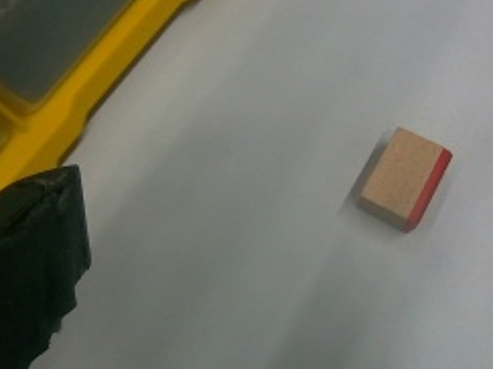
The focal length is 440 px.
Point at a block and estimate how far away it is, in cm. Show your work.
Location: (404, 177)
Opposite edges: (383, 219), (424, 137)
Size in the image = √((424 − 383)² + (219 − 137)²) = 92 px
Actual size ≈ 3.7 cm
Depth = focal length × actual size ÷ size in the image = 440 × 3.7 ÷ 92 = 17.7 cm
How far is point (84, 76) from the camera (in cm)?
19.7
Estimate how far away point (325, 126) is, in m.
0.20
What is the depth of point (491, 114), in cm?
19.6
